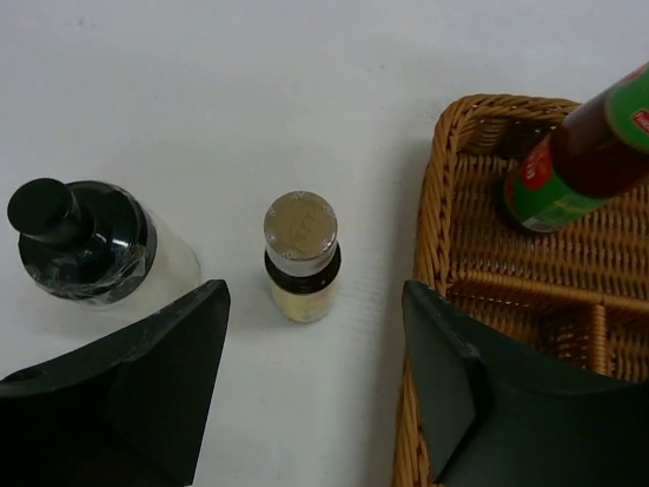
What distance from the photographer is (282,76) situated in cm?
36.6

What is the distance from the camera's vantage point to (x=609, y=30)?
0.391 meters

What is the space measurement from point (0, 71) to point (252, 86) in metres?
0.198

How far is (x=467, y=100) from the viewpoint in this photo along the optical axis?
29.5 cm

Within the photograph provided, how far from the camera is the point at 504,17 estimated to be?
0.390 metres

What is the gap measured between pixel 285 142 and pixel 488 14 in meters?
0.212

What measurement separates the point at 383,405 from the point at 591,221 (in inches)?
7.97

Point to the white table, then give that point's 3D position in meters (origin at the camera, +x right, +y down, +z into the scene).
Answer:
(255,45), at (-0.057, -0.162, 0.373)

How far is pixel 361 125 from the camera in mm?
356

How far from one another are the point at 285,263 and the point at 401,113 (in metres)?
0.223

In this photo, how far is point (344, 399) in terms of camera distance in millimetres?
302

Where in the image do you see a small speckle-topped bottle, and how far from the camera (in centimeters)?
[302, 239], 17.3 centimeters

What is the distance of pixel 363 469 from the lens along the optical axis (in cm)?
29.1

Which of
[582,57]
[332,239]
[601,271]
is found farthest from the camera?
[582,57]

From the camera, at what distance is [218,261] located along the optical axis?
0.323m

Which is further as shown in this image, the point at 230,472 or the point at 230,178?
the point at 230,178

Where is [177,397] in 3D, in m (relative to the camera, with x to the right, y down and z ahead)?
(-0.033, 0.034, 0.102)

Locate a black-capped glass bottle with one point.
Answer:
(81,243)

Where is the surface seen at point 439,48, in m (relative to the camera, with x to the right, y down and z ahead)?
(0.096, -0.162, 0.378)

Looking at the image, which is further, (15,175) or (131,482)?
(15,175)
